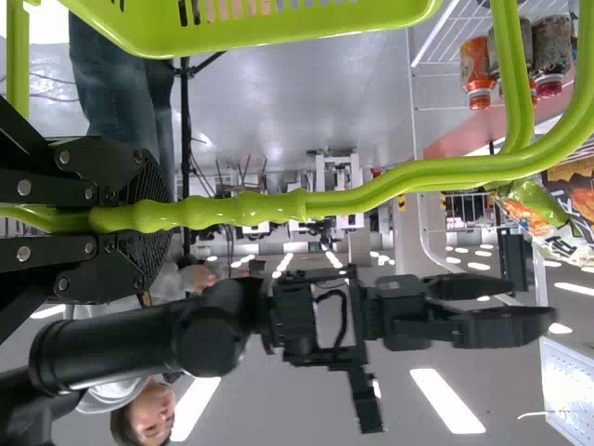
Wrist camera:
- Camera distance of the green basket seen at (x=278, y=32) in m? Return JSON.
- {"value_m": 0.341}
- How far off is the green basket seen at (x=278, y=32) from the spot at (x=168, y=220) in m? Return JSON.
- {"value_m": 0.258}
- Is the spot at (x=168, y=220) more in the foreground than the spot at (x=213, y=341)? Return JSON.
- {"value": true}
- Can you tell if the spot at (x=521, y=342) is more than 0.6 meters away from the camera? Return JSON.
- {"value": false}
